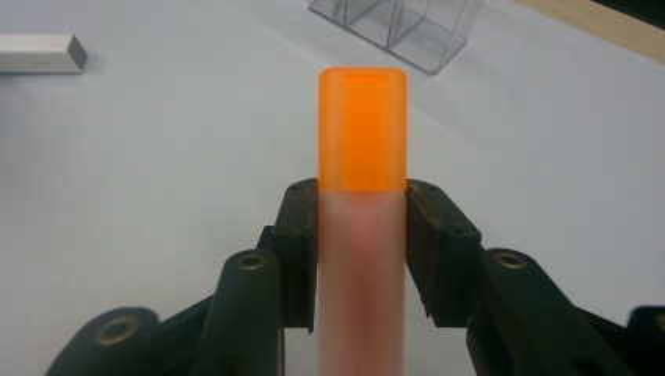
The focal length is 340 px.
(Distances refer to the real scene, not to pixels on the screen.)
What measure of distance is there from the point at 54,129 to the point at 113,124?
37mm

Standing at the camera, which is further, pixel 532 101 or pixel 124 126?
pixel 532 101

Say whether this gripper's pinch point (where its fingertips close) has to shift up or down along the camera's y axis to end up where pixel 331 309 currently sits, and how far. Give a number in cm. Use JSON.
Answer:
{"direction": "down", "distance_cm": 2.5}

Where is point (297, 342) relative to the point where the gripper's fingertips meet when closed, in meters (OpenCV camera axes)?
(-0.025, 0.066, 0.047)

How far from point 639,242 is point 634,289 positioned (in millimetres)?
30

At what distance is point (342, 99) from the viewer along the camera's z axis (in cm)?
8.4

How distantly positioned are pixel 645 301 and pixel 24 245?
0.33m

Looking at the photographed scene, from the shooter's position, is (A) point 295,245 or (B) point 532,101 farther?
(B) point 532,101

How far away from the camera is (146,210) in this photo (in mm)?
191

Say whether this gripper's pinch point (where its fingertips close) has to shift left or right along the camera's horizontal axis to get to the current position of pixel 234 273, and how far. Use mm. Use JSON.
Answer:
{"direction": "left", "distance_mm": 27}

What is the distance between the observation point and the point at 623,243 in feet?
0.63

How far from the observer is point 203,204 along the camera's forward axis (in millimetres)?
194

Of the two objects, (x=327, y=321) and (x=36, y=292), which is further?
(x=36, y=292)

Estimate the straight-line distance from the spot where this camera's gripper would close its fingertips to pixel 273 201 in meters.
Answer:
0.09

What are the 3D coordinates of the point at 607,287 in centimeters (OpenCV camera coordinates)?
(14.6, 5.3, 17.9)

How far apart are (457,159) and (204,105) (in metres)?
0.17

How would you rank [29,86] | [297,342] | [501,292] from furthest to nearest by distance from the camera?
1. [29,86]
2. [297,342]
3. [501,292]

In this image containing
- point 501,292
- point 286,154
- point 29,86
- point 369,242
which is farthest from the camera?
point 29,86

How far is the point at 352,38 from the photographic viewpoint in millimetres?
274

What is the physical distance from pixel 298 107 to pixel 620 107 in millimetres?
233

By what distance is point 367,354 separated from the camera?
0.09 meters

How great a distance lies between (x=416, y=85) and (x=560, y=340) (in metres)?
0.23

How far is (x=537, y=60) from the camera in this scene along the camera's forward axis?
0.27 meters

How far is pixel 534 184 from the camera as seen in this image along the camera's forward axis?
0.21 m

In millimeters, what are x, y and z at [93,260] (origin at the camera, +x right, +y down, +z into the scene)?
(-124, 38, 175)

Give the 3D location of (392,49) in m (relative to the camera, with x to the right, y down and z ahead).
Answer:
(0.047, -0.106, 0.261)

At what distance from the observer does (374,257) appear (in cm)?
8.4
